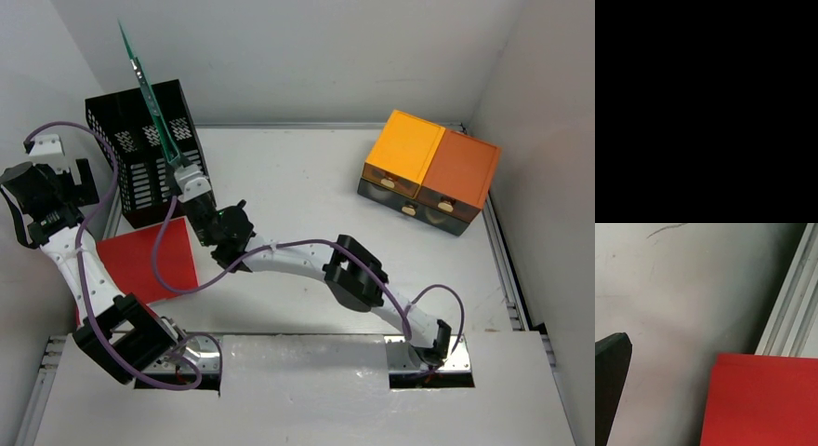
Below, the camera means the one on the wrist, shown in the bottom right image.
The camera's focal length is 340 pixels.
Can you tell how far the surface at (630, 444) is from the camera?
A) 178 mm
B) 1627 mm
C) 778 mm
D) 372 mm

D) 372 mm

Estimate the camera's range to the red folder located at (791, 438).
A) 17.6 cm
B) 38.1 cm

B) 38.1 cm

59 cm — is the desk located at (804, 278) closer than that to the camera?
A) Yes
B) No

A) Yes

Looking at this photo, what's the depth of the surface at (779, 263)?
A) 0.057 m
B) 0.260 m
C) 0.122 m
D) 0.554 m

D) 0.554 m

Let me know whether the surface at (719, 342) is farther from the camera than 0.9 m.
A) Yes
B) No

B) No

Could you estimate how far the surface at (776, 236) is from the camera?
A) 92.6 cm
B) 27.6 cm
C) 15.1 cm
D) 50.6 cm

D) 50.6 cm

